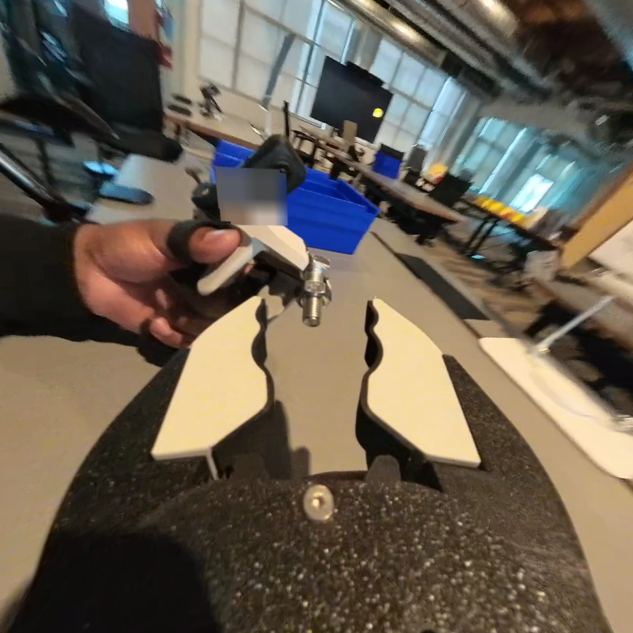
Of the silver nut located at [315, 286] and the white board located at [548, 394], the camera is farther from the white board.
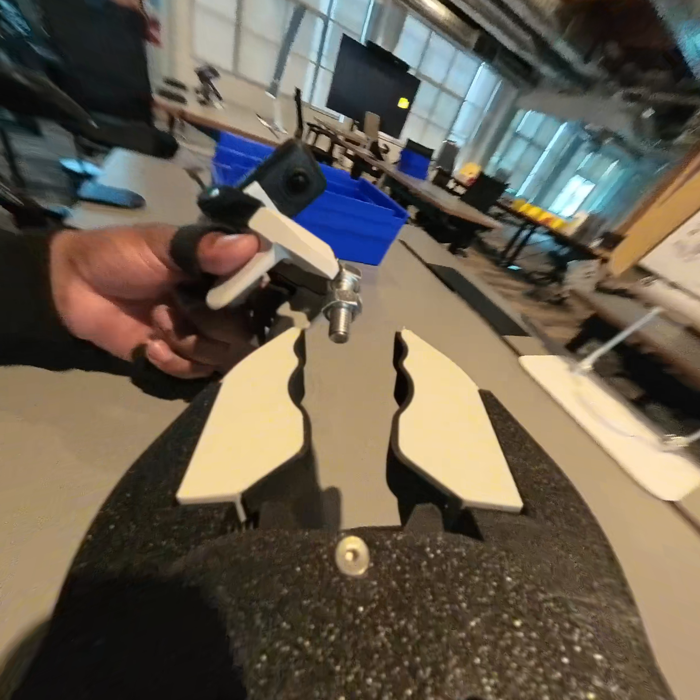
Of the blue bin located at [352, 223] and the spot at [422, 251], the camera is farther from the spot at [422, 251].
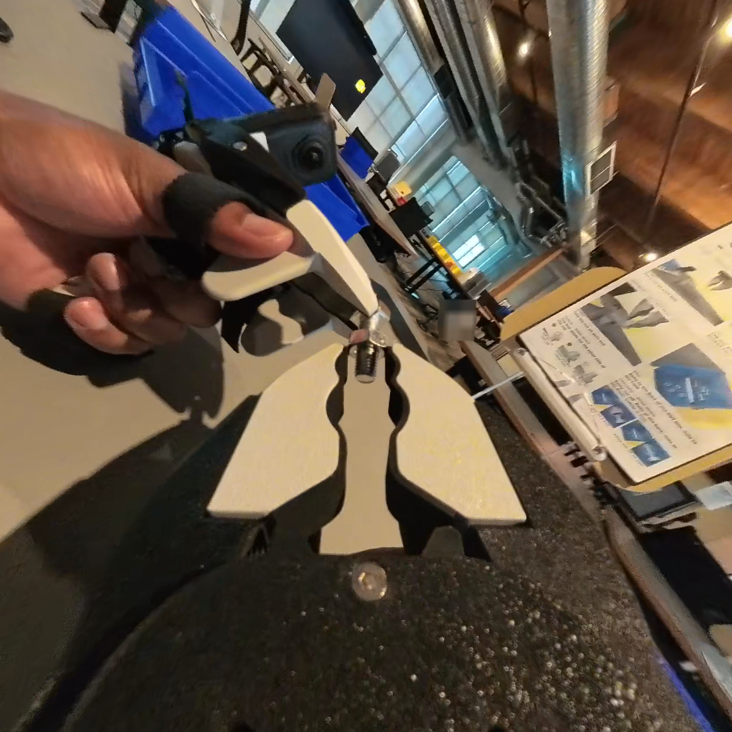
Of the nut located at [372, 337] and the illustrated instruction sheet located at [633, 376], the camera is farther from the illustrated instruction sheet.
